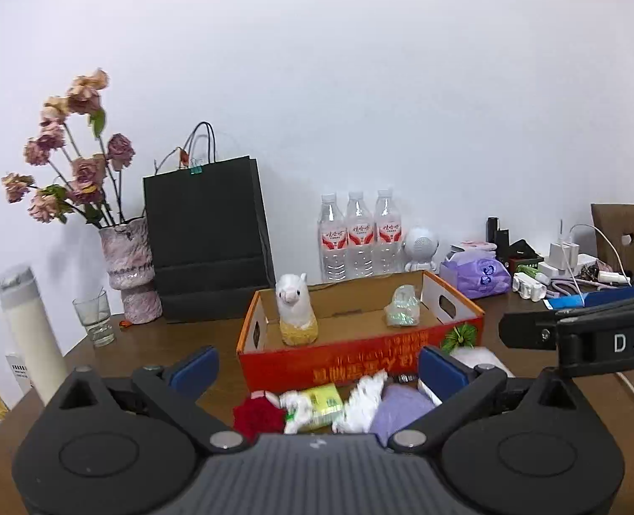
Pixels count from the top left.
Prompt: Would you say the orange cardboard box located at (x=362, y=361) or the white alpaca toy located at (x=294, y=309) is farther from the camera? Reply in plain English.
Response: From the camera's viewpoint, the farther of the orange cardboard box located at (x=362, y=361) and the white alpaca toy located at (x=294, y=309) is the white alpaca toy.

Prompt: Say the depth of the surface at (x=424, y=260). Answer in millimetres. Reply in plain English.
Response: The surface at (x=424, y=260) lies at roughly 690 mm from the camera.

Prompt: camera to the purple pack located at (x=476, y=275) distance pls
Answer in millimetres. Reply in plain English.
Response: The depth of the purple pack located at (x=476, y=275) is 573 mm.

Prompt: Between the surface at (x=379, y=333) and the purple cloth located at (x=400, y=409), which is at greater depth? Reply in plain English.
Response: Measured from the camera, the farther of the surface at (x=379, y=333) and the purple cloth located at (x=400, y=409) is the surface at (x=379, y=333).

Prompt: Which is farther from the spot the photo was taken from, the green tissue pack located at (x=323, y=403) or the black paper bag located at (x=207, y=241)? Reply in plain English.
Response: Between the green tissue pack located at (x=323, y=403) and the black paper bag located at (x=207, y=241), the greater distance from the camera belongs to the black paper bag.

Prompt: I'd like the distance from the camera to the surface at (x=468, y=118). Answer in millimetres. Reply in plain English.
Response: From where the picture was taken, the surface at (x=468, y=118) is about 668 mm away.

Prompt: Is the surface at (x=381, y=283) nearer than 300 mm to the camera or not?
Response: Nope

